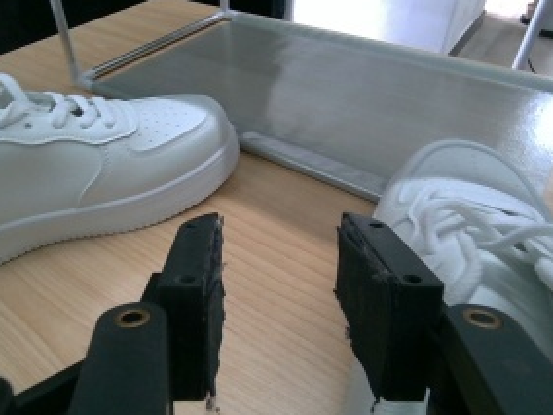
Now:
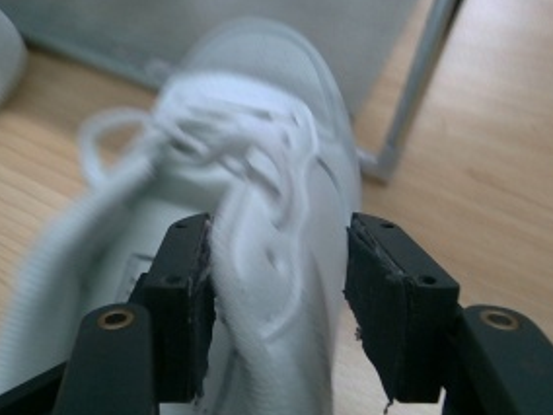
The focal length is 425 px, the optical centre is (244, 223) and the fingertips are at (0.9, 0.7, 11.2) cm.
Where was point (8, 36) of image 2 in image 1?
[234, 139]
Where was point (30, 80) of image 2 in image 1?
[236, 173]
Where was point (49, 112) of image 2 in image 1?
[255, 199]
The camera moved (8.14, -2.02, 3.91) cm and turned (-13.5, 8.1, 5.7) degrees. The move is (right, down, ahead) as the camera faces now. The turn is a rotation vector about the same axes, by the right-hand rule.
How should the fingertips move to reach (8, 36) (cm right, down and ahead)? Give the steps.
In image 1: (234, 139)
Lens distortion: small
Without the rotation = (234, 139) rotated by (13.5, -8.1, -5.7) degrees = (155, 30)
Disparity in x = 155 - 8 = 147 px
Pixels from centre = 155 - 244 = -89 px
Depth = (focal length × move right - pixels from centre × move ahead) / disparity = (425 × 8.14 - (-89) × 3.91) / 147 = (3459.5 - (-347.99)) / 147 = 3807.49 / 147 = 25.9 cm
Right of the camera ≈ -14.5 cm
Down from the camera ≈ -11.6 cm
Offset = (right, down, depth) - fingertips = (-14.5, -11.6, 25.9) - (0.9, 0.7, 11.2) = (-15.4, -12.3, 14.7) cm
Would the fingertips close on that exact spot? no
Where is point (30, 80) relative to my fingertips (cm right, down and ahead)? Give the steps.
In image 1: (236, 173)
Lens distortion: small
Without the rotation = (236, 173) rotated by (13.5, -8.1, -5.7) degrees = (162, 69)
Disparity in x = 162 - 30 = 132 px
Pixels from centre = 162 - 244 = -82 px
Depth = (focal length × move right - pixels from centre × move ahead) / disparity = (425 × 8.14 - (-82) × 3.91) / 132 = (3459.5 - (-320.62)) / 132 = 3780.12 / 132 = 28.6 cm
Right of the camera ≈ -14.6 cm
Down from the camera ≈ -9.7 cm
Offset = (right, down, depth) - fingertips = (-14.6, -9.7, 28.6) - (0.9, 0.7, 11.2) = (-15.5, -10.4, 17.4) cm
Would the fingertips close on that exact spot? no
